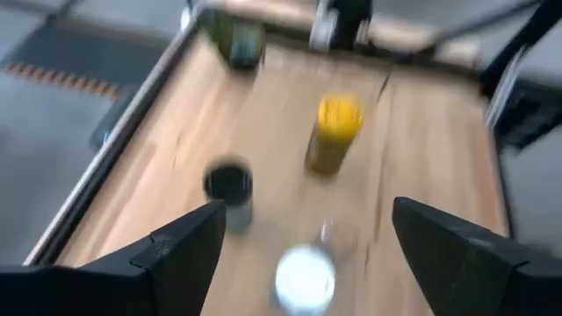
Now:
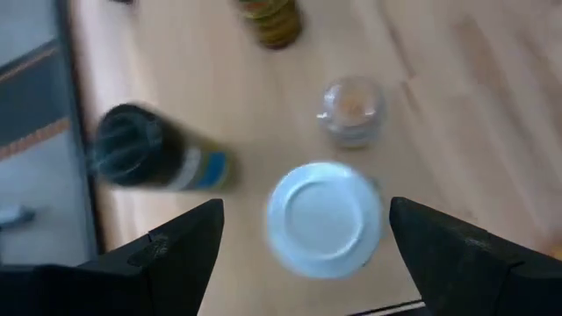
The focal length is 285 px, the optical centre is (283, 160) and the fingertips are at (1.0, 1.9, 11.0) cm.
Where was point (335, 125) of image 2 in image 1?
[323, 238]
